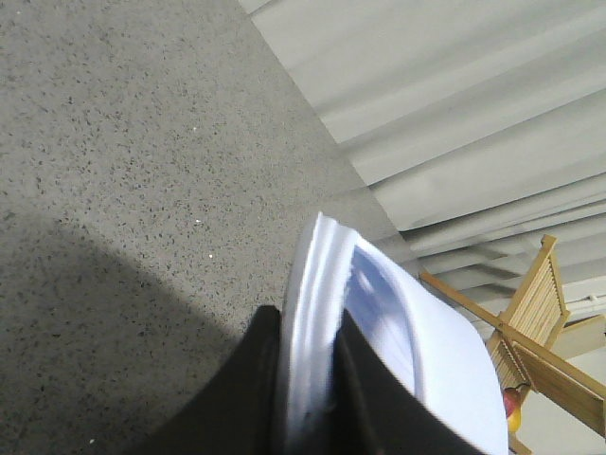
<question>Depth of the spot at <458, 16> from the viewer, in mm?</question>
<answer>593</answer>
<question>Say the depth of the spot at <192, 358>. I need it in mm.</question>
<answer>297</answer>
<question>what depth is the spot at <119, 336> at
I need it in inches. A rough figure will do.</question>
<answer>10</answer>
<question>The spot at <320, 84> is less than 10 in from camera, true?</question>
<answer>No.</answer>
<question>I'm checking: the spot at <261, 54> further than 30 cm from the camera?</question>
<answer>Yes.</answer>
